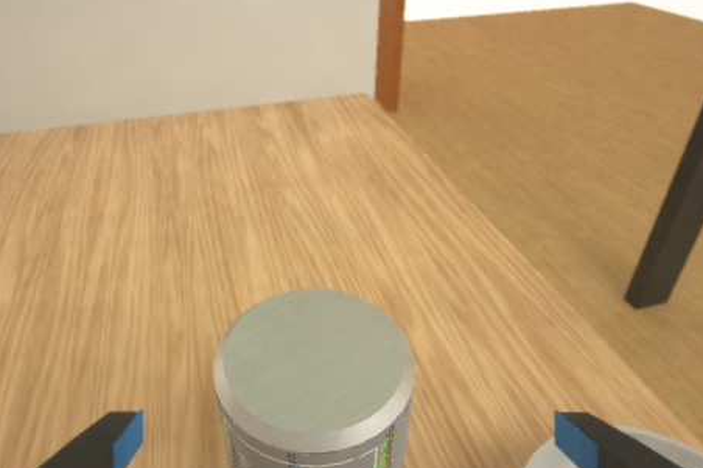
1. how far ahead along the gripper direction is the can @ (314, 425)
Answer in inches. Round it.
2in ahead.
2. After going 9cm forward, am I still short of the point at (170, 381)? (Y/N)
Y.
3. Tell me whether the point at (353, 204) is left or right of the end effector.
Right, no doubt.
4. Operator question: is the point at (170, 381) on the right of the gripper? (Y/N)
N.
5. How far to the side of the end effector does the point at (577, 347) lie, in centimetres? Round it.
Just about 16cm to the right.
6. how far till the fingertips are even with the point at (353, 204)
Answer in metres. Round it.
0.36m along the approach axis.
